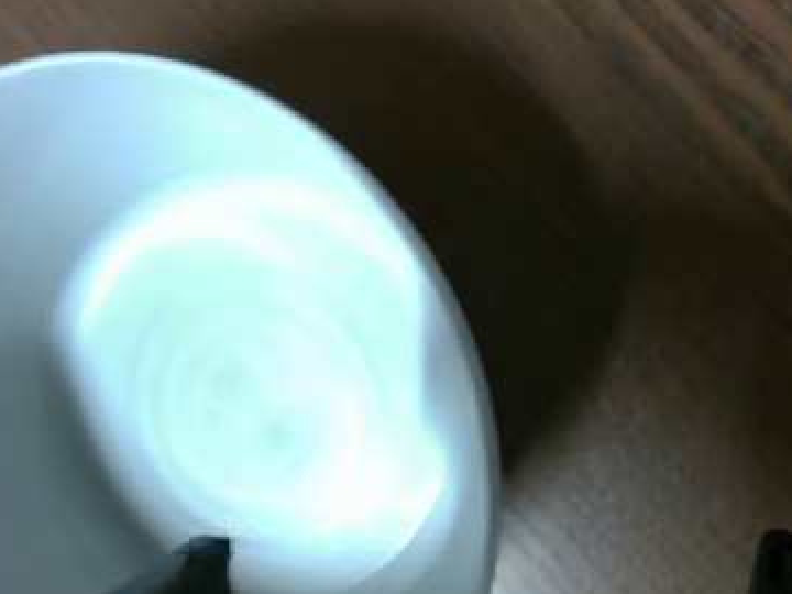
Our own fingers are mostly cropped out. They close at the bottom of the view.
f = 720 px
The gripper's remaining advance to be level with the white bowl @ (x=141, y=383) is 5.5 centimetres.
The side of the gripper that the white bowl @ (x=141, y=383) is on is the left.
